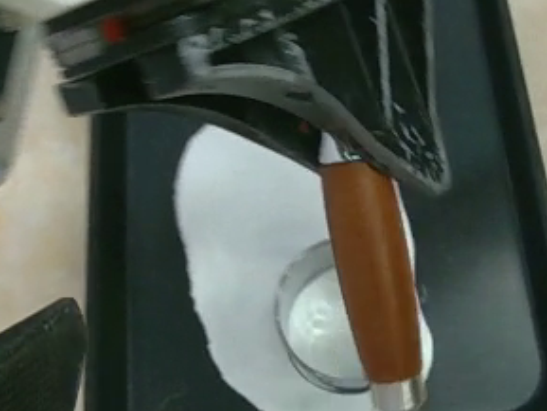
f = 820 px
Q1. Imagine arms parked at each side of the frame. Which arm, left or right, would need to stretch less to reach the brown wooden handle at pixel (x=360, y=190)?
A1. right

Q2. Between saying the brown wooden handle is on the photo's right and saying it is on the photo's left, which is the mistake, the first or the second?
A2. the second

